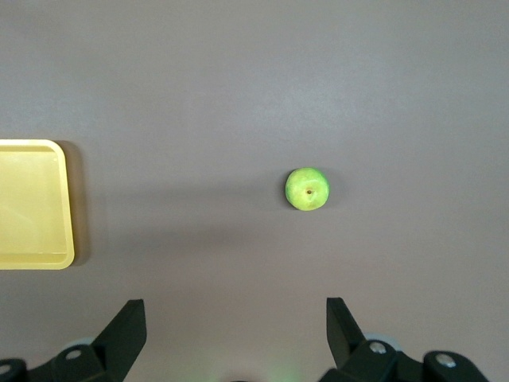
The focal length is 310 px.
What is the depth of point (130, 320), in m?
0.131
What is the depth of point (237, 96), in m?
0.596
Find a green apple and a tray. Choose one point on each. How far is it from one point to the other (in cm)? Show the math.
Green apple: at (306, 189), depth ≈ 56.0 cm
Tray: at (36, 230), depth ≈ 64.6 cm
Gap in the image plane ≈ 56.5 cm
Depth gap = 64.6 - 56.0 = 8.6 cm
Distance = sqrt(gap in the image plane^2 + depth gap^2) = sqrt(56.5^2 + 8.6^2) = 57.2 cm
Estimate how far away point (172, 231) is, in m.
0.647
